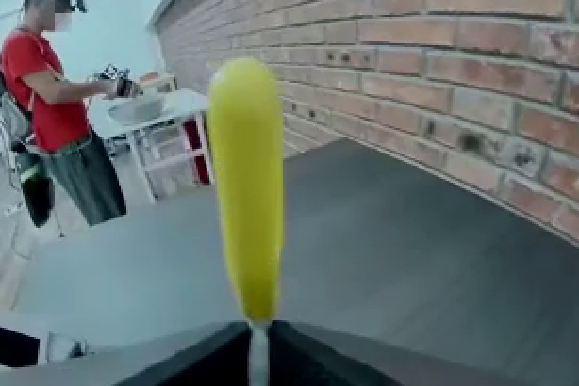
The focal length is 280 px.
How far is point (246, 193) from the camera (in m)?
0.078
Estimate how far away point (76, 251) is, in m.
0.474
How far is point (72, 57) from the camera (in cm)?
298.4
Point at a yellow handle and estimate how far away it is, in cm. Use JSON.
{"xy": [244, 104], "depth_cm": 6.8}
